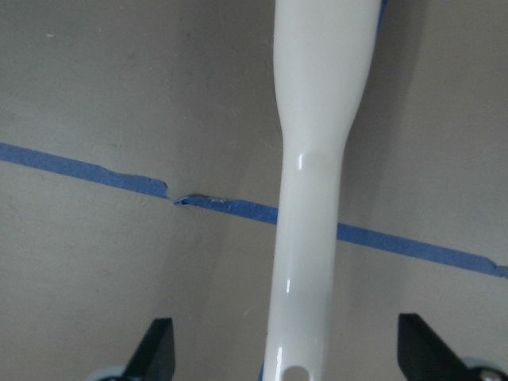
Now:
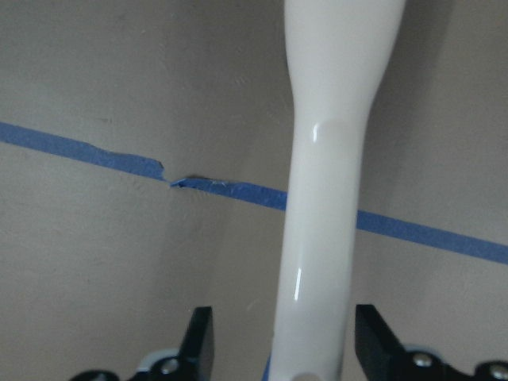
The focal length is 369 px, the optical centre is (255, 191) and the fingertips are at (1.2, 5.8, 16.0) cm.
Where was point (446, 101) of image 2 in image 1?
[416, 127]
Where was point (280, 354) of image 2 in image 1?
[273, 350]
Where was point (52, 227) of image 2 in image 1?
[65, 241]
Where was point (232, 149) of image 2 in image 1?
[230, 171]
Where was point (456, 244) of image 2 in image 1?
[431, 253]
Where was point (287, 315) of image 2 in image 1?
[279, 315]
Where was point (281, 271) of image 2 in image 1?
[273, 279]
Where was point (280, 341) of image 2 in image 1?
[273, 339]
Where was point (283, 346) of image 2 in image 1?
[276, 343]
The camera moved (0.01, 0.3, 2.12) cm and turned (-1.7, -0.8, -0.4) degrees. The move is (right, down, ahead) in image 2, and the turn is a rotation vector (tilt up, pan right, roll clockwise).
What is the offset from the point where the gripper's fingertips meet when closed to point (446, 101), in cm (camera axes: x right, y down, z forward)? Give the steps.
In image 1: (416, 127)
Lens distortion: small
Without the rotation = (416, 127) rotated by (1.7, 0.8, 0.4) degrees = (424, 116)
Disparity in x = 424 - 446 = -22 px
Pixels from centre = 424 - 255 = 169 px
Depth = (focal length * move right - pixels from centre * move ahead) / disparity = (369 * 0.01 - 169 * 2.12) / (-22) = (3.69 - 358.28) / (-22) = -354.59 / (-22) = 16.1 cm
Right of the camera = (x - centre x) * depth / focal length = (446 - 255) * 16.1 / 369 = 8.3 cm
Down from the camera = (y - centre y) * depth / focal length = (101 - 191) * 16.1 / 369 = -3.9 cm
Offset = (right, down, depth) - fingertips = (8.3, -3.9, 16.1) - (1.2, 5.8, 16.0) = (7.1, -9.7, 0.1) cm
Between the fingers? no
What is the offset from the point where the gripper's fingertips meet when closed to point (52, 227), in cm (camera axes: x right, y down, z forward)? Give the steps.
In image 1: (65, 241)
Lens distortion: small
Without the rotation = (65, 241) rotated by (1.7, 0.8, 0.4) degrees = (72, 228)
Disparity in x = 72 - 52 = 20 px
Pixels from centre = 72 - 255 = -183 px
Depth = (focal length * move right - pixels from centre * move ahead) / disparity = (369 * 0.01 - (-183) * 2.12) / 20 = (3.69 - (-387.96)) / 20 = 391.65 / 20 = 19.6 cm
Right of the camera = (x - centre x) * depth / focal length = (52 - 255) * 19.6 / 369 = -10.8 cm
Down from the camera = (y - centre y) * depth / focal length = (227 - 191) * 19.6 / 369 = 1.9 cm
Offset = (right, down, depth) - fingertips = (-10.8, 1.9, 19.6) - (1.2, 5.8, 16.0) = (-12.0, -3.9, 3.6) cm
Between the fingers? no
